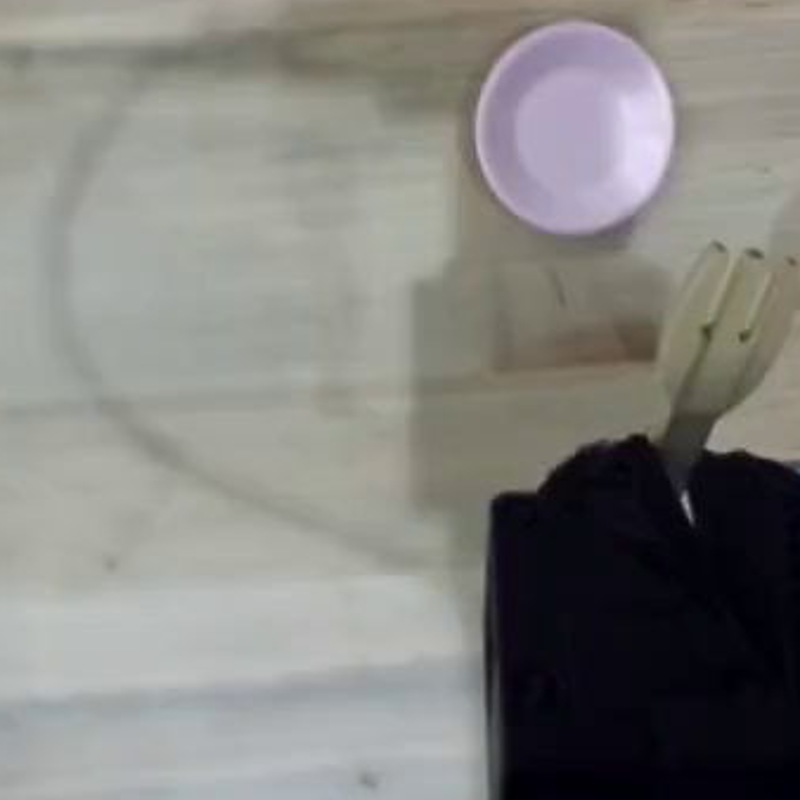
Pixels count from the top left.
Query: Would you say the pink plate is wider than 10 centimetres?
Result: No
